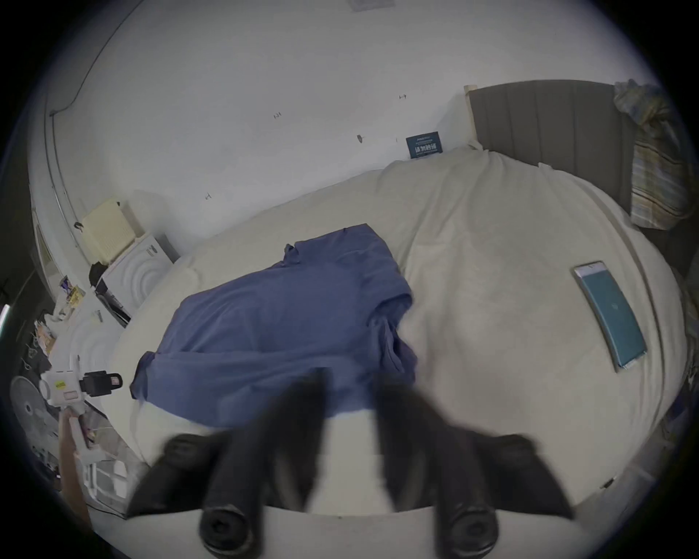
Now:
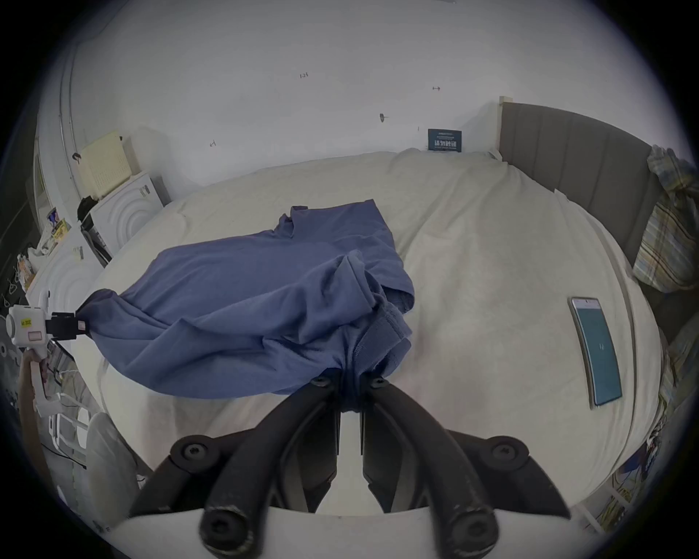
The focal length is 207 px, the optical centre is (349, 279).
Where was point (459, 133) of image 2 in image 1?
[436, 134]
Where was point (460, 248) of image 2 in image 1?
[454, 249]
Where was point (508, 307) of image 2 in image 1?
[510, 295]
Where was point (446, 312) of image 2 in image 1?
[451, 314]
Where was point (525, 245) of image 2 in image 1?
[517, 229]
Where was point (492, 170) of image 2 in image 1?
[474, 163]
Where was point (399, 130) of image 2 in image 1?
[379, 146]
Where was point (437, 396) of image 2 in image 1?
[454, 394]
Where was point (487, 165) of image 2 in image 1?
[469, 159]
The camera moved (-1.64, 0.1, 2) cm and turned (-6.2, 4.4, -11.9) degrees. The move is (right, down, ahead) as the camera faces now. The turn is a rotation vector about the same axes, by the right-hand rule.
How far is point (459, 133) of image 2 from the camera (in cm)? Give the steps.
Same point in image 1: (436, 134)
Lens distortion: too large to triangulate
Depth ≈ 77.0 cm
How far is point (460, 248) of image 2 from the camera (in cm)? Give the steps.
Same point in image 1: (454, 249)
Lens distortion: too large to triangulate
Depth ≈ 28.3 cm
